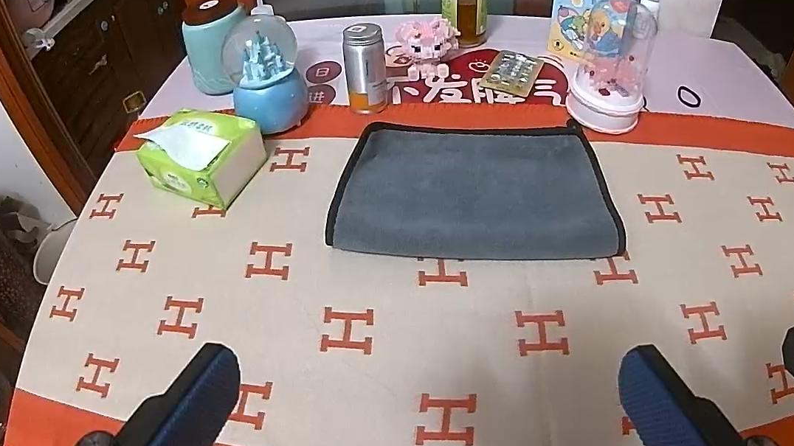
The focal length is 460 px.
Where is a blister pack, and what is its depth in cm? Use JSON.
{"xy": [513, 71], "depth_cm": 64.5}
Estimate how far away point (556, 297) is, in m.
0.411
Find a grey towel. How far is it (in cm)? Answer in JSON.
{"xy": [476, 193], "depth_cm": 48.5}
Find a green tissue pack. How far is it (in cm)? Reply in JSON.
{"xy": [203, 156], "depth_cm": 45.2}
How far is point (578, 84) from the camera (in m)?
0.556
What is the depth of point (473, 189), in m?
0.490
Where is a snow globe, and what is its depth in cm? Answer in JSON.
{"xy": [269, 82], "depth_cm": 51.9}
